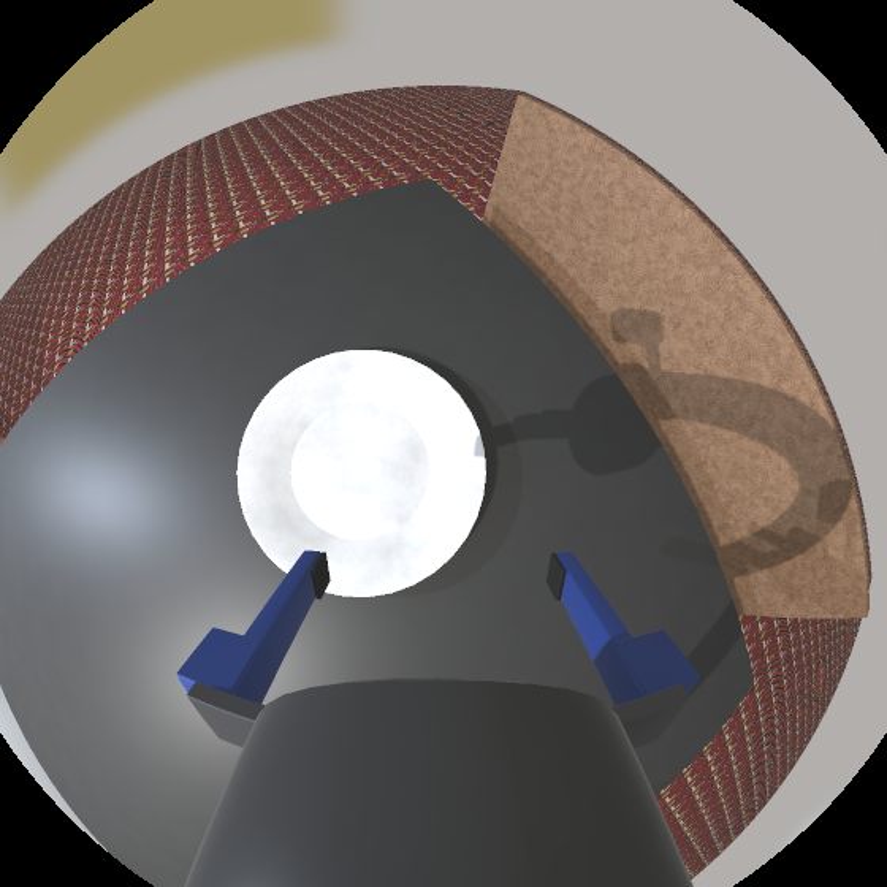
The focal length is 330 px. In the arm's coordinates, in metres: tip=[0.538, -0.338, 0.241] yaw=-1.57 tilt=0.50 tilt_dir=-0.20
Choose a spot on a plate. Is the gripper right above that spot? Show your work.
Plate: at (363, 471)
Going straight down, the gripper lands at: (419, 555)
Error right in the picture ≈ -0.054 m
Error up in the picture ≈ 0.078 m
Picture right, in the arm's axes = (cos(yaw), sin(yaw)) = (cos(-1.57), sin(-1.57)) = (0.001, -1.000)
Picture up, in the arm's axes = (-sin(yaw), cos(yaw)) = (1.000, 0.001)
Move = error right × picture right + error up × picture up = -0.054 × (0.001, -1.000) + 0.078 × (1.000, 0.001) = (0.078, 0.054) m
Target = tip + move = (0.538, -0.338) + (0.078, 0.054) = (0.616, -0.284) m
Distance to move = √(0.078² + 0.054²) = 0.095 m
Lined up (within 0.02 m)? 0.095 ≥ 0.02, so no
